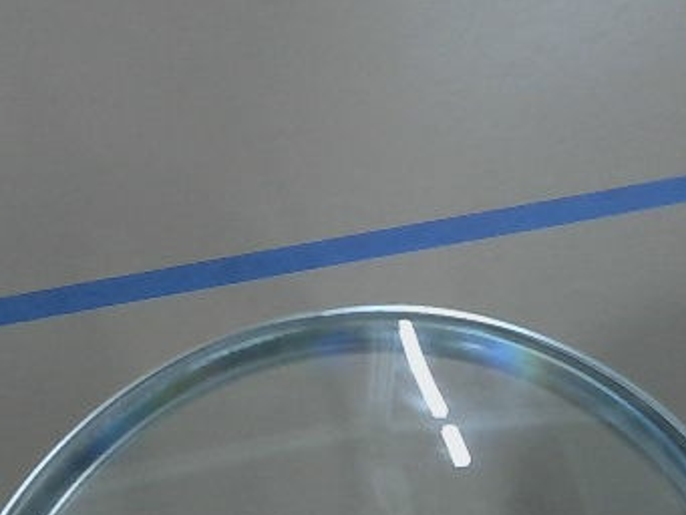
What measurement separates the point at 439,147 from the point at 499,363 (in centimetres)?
14.1

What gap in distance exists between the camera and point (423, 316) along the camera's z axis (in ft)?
0.715

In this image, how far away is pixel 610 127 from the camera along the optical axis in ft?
1.163

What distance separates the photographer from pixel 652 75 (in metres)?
0.360

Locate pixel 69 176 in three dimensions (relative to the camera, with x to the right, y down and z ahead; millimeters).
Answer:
(-98, -29, 339)

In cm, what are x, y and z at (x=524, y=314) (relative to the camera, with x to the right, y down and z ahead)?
(6.6, 2.1, 33.8)

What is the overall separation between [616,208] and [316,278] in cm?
11.5

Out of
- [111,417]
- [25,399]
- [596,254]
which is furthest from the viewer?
[596,254]

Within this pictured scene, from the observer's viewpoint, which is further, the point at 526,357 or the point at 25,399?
the point at 25,399

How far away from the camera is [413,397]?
10.26 inches

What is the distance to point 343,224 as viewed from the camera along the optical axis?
0.341 meters

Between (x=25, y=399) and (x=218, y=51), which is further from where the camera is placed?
(x=218, y=51)

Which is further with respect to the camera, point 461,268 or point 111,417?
point 461,268

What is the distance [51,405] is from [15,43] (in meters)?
0.134

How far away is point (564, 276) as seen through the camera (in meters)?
0.341

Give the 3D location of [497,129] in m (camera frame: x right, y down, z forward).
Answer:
(0.058, -0.048, 0.352)

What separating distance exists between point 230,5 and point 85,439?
0.201 m

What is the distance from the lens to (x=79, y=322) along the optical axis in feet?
1.077

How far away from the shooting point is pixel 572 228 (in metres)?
0.345

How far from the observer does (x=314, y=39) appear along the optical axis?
0.355 meters

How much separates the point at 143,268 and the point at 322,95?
0.301ft

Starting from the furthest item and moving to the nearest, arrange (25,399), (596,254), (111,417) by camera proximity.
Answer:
1. (596,254)
2. (25,399)
3. (111,417)

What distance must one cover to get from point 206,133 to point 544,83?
0.128m
